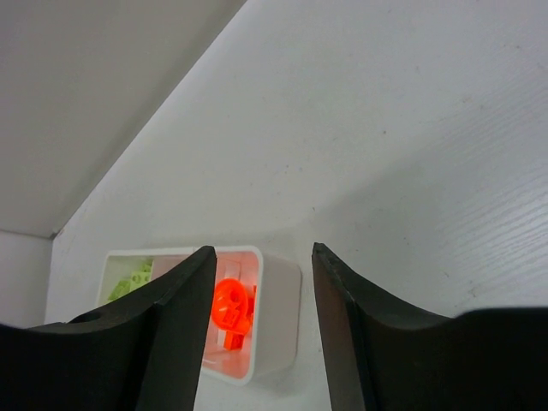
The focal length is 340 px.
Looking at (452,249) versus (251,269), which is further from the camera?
(251,269)

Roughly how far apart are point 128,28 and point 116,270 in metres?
0.34

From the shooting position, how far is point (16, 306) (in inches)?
30.48

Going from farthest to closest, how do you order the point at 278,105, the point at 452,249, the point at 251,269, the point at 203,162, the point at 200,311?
the point at 203,162, the point at 278,105, the point at 251,269, the point at 452,249, the point at 200,311

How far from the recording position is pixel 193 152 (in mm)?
470

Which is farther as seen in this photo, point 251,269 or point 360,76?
point 251,269

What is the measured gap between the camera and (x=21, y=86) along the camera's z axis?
1.667 ft

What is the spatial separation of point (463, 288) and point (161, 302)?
0.19 metres

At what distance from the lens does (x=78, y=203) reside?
76.6cm

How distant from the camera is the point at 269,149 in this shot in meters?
0.36

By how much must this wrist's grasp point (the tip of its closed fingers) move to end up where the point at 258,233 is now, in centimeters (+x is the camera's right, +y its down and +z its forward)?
(-1.3, 0.6, 19.4)

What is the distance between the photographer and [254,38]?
0.44 m

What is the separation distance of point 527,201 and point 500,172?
0.078 ft

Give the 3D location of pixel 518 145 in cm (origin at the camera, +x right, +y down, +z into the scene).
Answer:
(14.9, -3.8, 20.6)

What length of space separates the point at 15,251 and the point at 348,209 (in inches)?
35.42

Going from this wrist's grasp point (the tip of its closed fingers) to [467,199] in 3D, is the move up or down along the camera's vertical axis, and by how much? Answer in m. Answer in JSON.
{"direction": "up", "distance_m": 0.025}

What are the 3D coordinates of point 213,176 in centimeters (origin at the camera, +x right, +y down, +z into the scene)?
(-7.7, -3.9, 42.2)

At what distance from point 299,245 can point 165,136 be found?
0.34 metres

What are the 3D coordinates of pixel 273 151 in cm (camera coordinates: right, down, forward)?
(-0.2, -6.0, 35.8)

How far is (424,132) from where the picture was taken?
249 millimetres

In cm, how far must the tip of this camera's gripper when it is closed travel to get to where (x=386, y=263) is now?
13.0

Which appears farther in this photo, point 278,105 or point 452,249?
point 278,105

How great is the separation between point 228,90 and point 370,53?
0.21 m

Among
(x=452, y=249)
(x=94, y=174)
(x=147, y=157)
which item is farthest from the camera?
(x=94, y=174)

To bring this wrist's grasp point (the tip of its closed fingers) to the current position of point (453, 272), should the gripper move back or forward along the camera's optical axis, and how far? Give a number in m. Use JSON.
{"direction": "forward", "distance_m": 0.065}

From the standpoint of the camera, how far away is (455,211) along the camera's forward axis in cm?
22.1

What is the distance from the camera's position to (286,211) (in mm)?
325
